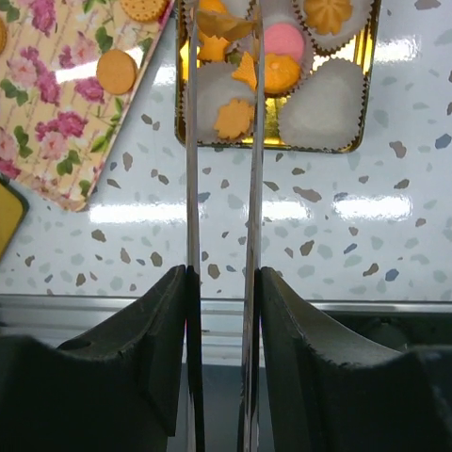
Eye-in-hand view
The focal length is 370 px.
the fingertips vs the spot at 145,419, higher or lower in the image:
Higher
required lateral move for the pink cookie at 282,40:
Right
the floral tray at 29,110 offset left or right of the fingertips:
Left 22 centimetres
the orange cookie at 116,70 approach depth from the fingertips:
29 centimetres
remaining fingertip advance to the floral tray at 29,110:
29 centimetres
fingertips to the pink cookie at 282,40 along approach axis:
27 centimetres
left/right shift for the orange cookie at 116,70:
Left 11 centimetres
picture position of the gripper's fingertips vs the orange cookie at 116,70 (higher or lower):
Lower
